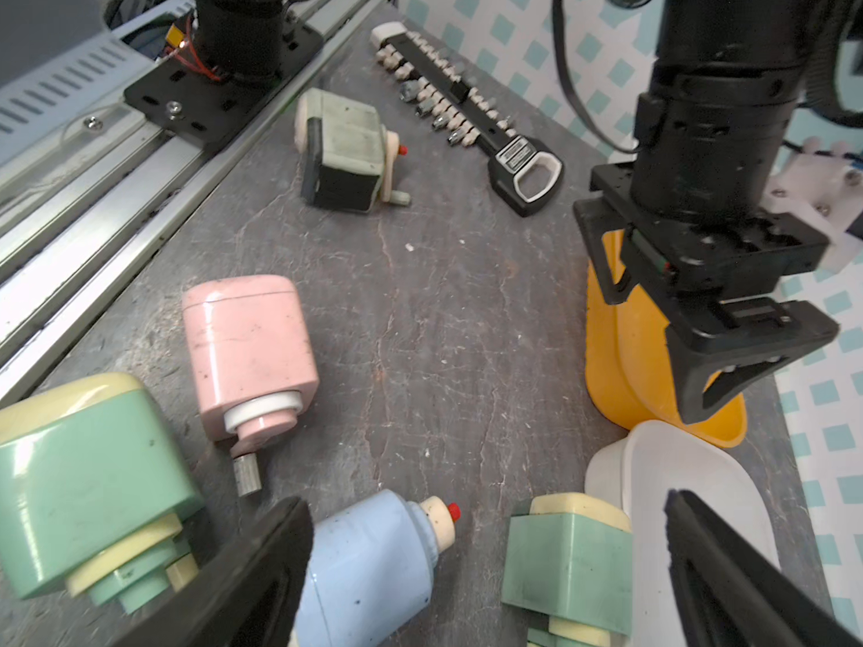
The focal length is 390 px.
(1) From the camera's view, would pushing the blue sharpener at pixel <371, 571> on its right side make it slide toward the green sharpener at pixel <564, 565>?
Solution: no
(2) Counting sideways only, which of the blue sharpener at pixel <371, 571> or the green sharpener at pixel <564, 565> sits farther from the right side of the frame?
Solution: the blue sharpener
